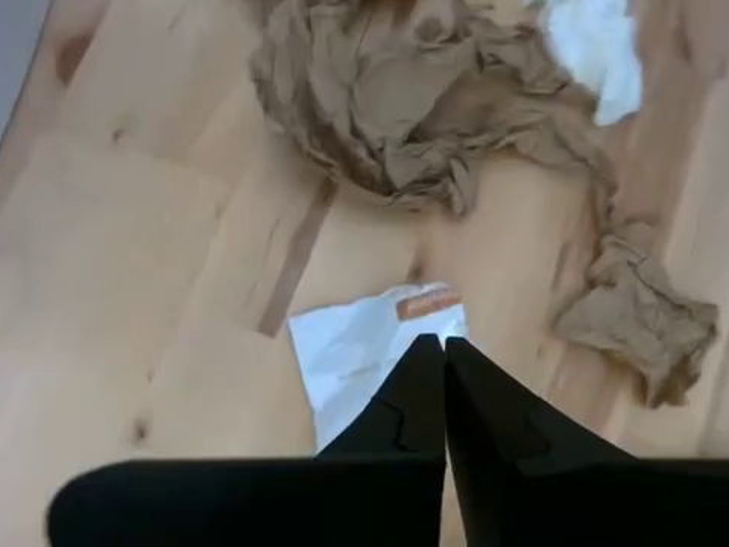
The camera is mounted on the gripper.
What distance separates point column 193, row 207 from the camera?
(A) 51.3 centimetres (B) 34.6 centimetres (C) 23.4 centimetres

C

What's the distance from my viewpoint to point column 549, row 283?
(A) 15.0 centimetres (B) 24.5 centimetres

B

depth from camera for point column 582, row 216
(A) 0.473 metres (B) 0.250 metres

B

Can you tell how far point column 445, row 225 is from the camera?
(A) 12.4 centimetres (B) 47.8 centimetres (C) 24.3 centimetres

C

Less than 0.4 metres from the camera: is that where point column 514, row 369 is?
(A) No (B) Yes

B

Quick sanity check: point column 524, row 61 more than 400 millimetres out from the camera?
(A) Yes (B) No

B

